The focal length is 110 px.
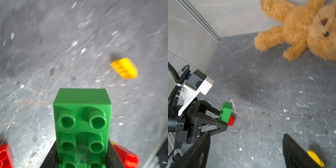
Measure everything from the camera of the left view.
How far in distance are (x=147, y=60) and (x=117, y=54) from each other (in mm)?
135

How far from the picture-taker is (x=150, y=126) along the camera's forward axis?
0.371 m

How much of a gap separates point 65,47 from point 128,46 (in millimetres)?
192

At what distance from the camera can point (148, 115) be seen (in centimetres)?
36.8

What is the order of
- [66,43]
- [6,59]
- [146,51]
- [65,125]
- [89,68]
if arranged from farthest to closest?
[146,51] → [89,68] → [66,43] → [6,59] → [65,125]

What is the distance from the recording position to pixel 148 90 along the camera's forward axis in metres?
0.370

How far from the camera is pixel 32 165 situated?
0.637ft

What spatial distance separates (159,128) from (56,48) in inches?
16.47

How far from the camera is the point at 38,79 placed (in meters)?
0.199

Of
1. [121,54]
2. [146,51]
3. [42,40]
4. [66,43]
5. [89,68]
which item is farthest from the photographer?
[146,51]

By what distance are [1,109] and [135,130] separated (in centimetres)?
33.4

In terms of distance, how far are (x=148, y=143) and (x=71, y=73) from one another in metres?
0.330

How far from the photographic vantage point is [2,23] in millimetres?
173

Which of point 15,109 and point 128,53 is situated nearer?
point 15,109

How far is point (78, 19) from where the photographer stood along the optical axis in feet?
0.787

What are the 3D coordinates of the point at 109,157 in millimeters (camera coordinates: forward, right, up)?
(67, 15, -40)

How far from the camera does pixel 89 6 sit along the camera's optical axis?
10.02 inches

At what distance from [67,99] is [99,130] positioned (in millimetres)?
24

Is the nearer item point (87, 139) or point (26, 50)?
point (87, 139)

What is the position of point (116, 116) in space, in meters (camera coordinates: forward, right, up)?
(0.296, 0.085, -0.079)

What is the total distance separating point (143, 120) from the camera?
1.164 ft

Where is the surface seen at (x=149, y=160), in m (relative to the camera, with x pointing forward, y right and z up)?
(0.367, 0.209, -0.228)

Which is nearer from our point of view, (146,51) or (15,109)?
(15,109)
